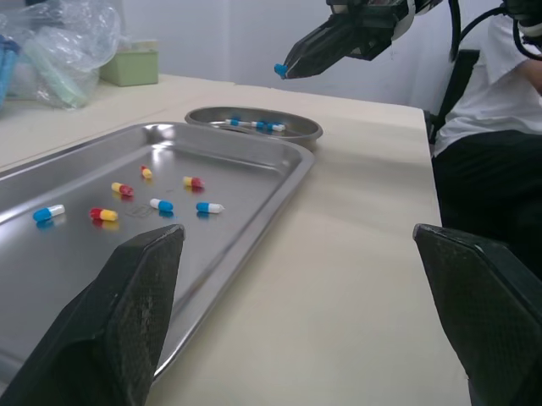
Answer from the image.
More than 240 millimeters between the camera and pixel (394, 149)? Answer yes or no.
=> Yes
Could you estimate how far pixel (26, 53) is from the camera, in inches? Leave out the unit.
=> 20.2
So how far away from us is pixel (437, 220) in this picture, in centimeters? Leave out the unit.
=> 28.0
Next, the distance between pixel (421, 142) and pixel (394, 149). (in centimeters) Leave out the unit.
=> 9.9
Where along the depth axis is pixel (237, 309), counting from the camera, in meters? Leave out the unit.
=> 0.179
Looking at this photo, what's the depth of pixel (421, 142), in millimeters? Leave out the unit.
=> 503
